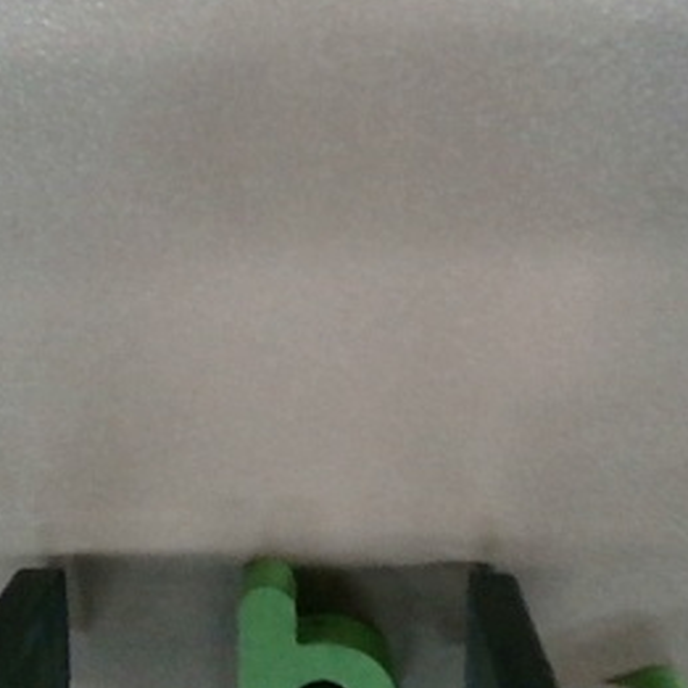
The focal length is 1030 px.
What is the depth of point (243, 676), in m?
0.15
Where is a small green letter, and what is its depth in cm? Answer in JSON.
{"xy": [315, 681], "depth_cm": 15.7}
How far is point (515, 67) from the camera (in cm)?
13.8
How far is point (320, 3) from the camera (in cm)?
13.7
